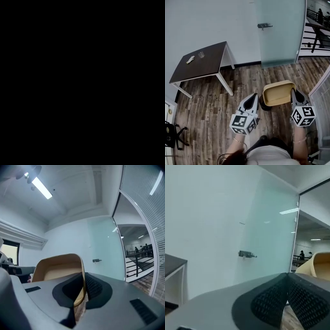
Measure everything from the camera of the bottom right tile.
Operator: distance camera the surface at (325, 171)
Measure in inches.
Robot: Around 41.1in
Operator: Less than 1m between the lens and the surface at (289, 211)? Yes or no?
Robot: No
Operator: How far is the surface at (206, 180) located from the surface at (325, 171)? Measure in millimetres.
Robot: Around 2157mm
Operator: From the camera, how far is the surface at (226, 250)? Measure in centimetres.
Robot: Around 153.6cm
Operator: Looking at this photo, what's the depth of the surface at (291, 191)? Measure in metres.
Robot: Around 1.677m
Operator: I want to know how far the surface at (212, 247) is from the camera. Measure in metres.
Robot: Around 1.486m
